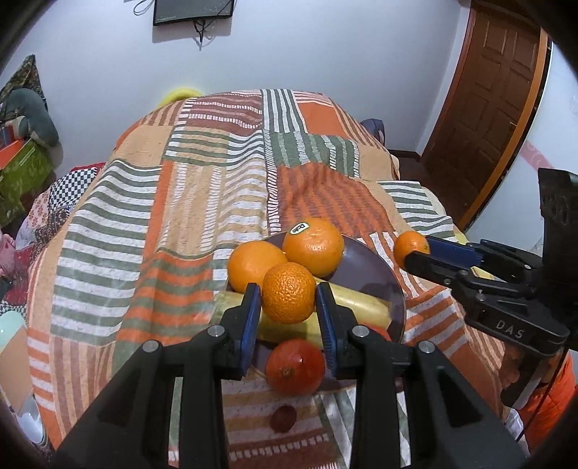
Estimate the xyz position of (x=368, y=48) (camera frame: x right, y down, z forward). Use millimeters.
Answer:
(519, -1219, 1024)

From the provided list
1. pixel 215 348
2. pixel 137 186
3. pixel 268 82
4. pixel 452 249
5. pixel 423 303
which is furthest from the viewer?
pixel 268 82

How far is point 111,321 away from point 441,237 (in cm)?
50.1

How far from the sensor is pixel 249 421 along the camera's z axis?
137 millimetres

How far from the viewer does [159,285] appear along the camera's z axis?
204mm

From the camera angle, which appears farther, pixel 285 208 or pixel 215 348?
pixel 285 208

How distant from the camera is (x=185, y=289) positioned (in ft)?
0.73

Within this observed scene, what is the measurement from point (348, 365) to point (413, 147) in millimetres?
2405

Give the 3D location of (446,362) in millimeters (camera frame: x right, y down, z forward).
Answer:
(54, 45, 52)

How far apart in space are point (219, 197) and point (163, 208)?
89 millimetres

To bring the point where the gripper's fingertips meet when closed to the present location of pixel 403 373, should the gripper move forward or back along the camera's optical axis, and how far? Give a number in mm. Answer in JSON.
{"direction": "back", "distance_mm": 69}

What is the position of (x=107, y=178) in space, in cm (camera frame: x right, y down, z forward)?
(-28.0, -8.3, 24.9)

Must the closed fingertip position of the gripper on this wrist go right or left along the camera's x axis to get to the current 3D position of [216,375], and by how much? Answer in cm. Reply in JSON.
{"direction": "left", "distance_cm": 2.4}

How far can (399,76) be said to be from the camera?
4.066 ft

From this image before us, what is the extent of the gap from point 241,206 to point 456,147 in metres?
2.10

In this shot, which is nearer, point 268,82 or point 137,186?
point 137,186

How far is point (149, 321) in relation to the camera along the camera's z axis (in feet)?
0.57

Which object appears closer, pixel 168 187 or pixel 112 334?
pixel 112 334

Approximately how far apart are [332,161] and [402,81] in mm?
1567

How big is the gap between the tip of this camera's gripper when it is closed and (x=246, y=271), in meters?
0.08

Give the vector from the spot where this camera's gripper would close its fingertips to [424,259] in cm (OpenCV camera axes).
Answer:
(9.6, -1.6, 0.7)

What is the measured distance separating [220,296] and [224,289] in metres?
0.04

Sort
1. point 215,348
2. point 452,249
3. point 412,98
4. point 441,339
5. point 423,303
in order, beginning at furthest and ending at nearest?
point 412,98 → point 423,303 → point 441,339 → point 452,249 → point 215,348

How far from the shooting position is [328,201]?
33.9 cm

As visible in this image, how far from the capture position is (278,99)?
54.4cm

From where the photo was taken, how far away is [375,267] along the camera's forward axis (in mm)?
256

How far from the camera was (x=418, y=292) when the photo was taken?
25.4 cm
